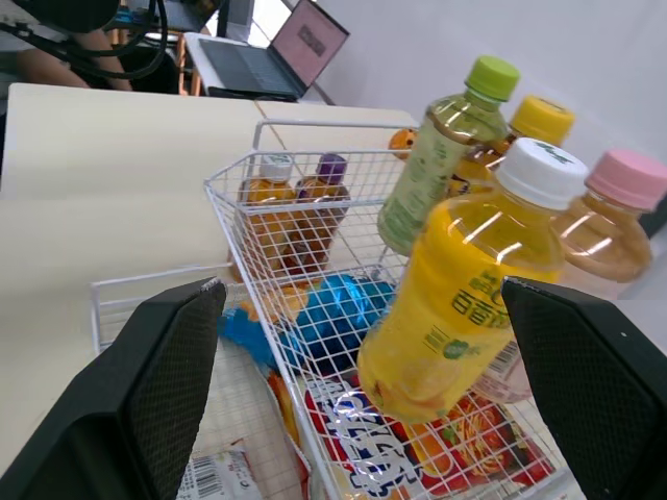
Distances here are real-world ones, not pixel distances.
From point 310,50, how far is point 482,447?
116.4 centimetres

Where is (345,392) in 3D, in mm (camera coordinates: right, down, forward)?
(7, 103, 298)

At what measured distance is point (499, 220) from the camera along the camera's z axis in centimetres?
16.2

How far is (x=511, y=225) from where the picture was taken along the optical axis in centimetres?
16.1

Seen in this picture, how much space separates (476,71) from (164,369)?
0.838 feet

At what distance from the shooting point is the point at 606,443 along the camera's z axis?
0.215 feet

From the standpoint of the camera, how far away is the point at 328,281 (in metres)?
0.35

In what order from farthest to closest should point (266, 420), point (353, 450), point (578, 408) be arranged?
point (266, 420) > point (353, 450) > point (578, 408)

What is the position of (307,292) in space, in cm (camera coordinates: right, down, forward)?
(-2.3, 3.3, 33.5)

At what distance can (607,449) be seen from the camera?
6.6 cm

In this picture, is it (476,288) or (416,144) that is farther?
(416,144)

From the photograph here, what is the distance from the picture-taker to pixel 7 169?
47.5 centimetres

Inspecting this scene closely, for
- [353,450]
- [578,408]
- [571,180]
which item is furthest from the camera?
[353,450]

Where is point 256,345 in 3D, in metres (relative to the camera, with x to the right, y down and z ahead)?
(-0.064, 0.076, 0.332)

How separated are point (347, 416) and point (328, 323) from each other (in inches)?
2.96

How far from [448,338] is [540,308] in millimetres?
92

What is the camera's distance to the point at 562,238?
195 mm

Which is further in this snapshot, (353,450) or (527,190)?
(353,450)

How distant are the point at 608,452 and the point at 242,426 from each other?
31.7 cm

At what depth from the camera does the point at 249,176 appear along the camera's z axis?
0.993 feet

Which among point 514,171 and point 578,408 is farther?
point 514,171

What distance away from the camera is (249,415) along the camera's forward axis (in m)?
0.34

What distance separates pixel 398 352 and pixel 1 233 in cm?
42.9
